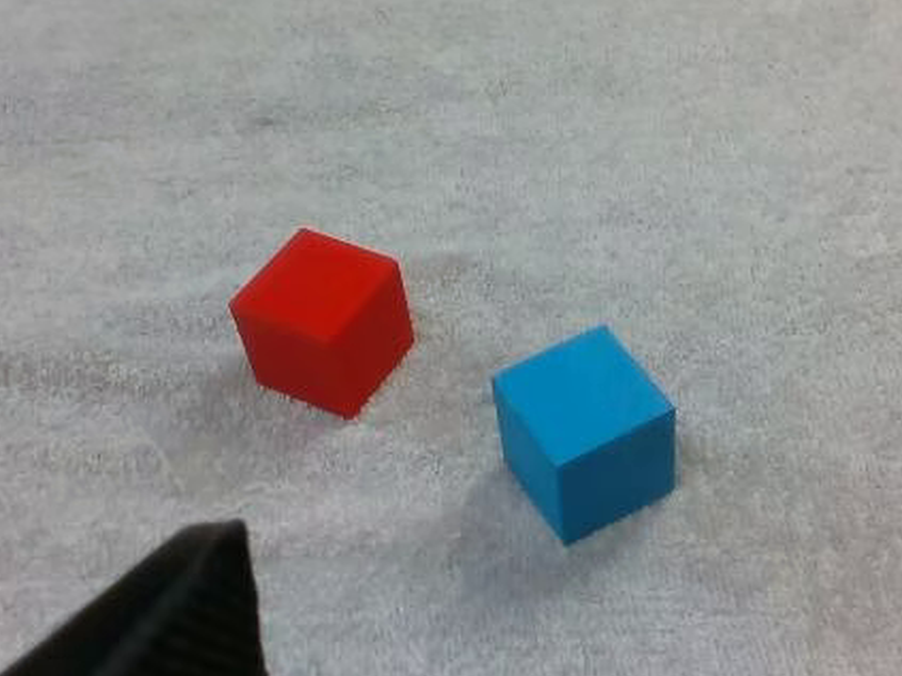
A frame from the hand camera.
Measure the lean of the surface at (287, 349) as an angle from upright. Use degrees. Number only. 5
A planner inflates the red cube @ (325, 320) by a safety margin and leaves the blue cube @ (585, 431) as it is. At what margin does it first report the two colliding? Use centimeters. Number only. 5.2
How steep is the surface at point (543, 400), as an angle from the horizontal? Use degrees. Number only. 2
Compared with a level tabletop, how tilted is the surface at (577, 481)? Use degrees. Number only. 90
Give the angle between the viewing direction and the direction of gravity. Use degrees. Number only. 44
